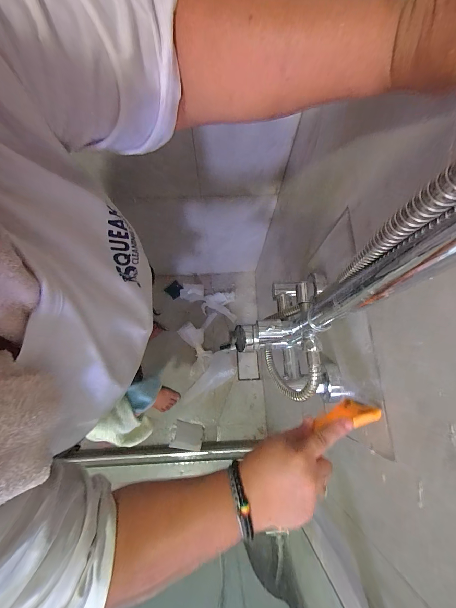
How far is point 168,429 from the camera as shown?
108.6cm

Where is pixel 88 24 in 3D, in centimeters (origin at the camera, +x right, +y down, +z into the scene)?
(-9.0, -17.9, 17.3)

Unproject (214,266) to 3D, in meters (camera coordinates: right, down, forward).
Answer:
(-0.057, -0.163, 1.157)

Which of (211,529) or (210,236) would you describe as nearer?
(211,529)

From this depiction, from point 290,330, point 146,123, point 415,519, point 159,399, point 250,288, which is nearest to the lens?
point 146,123

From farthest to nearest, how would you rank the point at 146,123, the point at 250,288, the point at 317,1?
the point at 250,288 → the point at 146,123 → the point at 317,1

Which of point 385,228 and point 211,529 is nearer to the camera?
point 385,228

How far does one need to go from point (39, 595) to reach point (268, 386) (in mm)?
1002

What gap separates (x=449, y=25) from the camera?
15.0 centimetres

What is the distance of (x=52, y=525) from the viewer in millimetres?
212

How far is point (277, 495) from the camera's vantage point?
0.874ft

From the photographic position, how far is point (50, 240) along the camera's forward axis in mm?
202

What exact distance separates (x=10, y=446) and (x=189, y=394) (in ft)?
3.338

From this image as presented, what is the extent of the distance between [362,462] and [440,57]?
390 mm

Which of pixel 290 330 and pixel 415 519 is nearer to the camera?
pixel 415 519

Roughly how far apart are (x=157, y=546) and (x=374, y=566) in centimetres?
27.2

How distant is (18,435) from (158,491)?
0.172 metres

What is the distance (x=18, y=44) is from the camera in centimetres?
15.4

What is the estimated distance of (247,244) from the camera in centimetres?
95.4

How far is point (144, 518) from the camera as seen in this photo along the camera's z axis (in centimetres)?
26.2

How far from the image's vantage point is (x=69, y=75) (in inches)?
7.00

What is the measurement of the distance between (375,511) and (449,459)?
0.165 meters

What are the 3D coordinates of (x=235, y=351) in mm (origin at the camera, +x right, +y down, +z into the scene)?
(30, 205, 1155)
